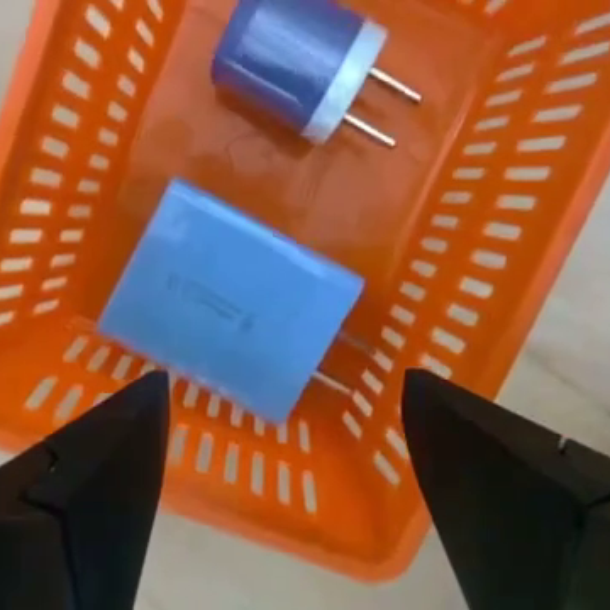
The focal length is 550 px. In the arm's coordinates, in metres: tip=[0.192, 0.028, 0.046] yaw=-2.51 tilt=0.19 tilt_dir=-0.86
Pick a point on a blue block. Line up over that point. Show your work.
Blue block: pixel (229, 300)
Spot straight below the gripper: (286, 366)
Gap right in the picture ~ -0.013 m
Gap up in the picture ~ 0.016 m
Picture right, in the arm's axes = (cos(yaw), sin(yaw)) = (cos(-2.51), sin(-2.51)) = (-0.807, -0.590)
Picture up, in the arm's axes = (-sin(yaw), cos(yaw)) = (0.590, -0.807)
Move = gap right * picture right + gap up * picture up = -0.013 * (-0.807, -0.590) + 0.016 * (0.590, -0.807) = (0.020, -0.005) m
Goal = tip + move = (0.192, 0.028) + (0.020, -0.005) = (0.212, 0.023) m
Distance to move = sqrt(0.020**2 + (-0.005)**2) = 0.021 m
Already lined up (within 0.02 m)? 0.021 >= 0.02, so no
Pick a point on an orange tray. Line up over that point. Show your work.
Orange tray: pixel (522, 273)
Spot straight below the gripper: (286, 366)
Gap right in the picture ~ 0.046 m
Gap up in the picture ~ 0.024 m
Picture right, in the arm's axes = (cos(yaw), sin(yaw)) = (cos(-2.51), sin(-2.51)) = (-0.807, -0.590)
Picture up, in the arm's axes = (-sin(yaw), cos(yaw)) = (0.590, -0.807)
Move = gap right * picture right + gap up * picture up = 0.046 * (-0.807, -0.590) + 0.024 * (0.590, -0.807) = (-0.023, -0.047) m
Goal = tip + move = (0.192, 0.028) + (-0.023, -0.047) = (0.169, -0.019) m
Distance to move = sqrt((-0.023)**2 + (-0.047)**2) = 0.052 m
Already lined up (within 0.02 m)? 0.052 >= 0.02, so no
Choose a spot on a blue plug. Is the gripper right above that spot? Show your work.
Blue plug: pixel (293, 63)
Spot straight below the gripper: (286, 366)
Gap right in the picture ~ 0.001 m
Gap up in the picture ~ 0.069 m
Picture right, in the arm's axes = (cos(yaw), sin(yaw)) = (cos(-2.51), sin(-2.51)) = (-0.807, -0.590)
Picture up, in the arm's axes = (-sin(yaw), cos(yaw)) = (0.590, -0.807)
Move = gap right * picture right + gap up * picture up = 0.001 * (-0.807, -0.590) + 0.069 * (0.590, -0.807) = (0.040, -0.056) m
Goal = tip + move = (0.192, 0.028) + (0.040, -0.056) = (0.232, -0.028) m
Distance to move = sqrt(0.040**2 + (-0.056)**2) = 0.069 m
Lined up (within 0.02 m)? 0.069 >= 0.02, so no
